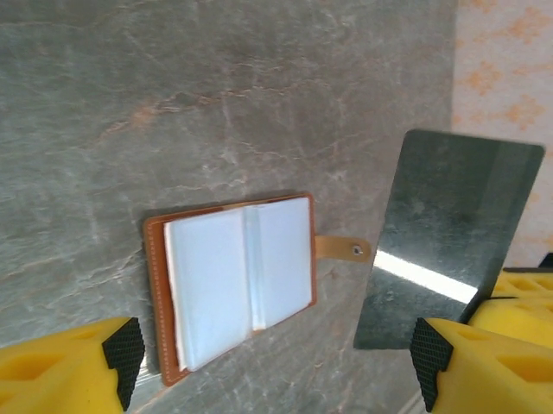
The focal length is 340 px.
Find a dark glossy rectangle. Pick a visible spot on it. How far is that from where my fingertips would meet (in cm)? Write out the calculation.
Where the fingertips would meet: pixel (276, 333), depth ≈ 9.4 cm
Dark glossy rectangle: pixel (450, 241), depth ≈ 12.1 cm
Forward = object depth − fingertip depth = 12.1 − 9.4 = 2.7 cm
Right of the fingertips ≈ 6.3 cm
Down from the fingertips ≈ -2.2 cm
Total distance = √(forward² + right² + down²) = √(2.7² + 6.3² + (-2.2)²) = 7.2 cm
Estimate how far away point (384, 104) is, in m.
0.405
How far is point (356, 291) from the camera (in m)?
0.383
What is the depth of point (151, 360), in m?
0.206
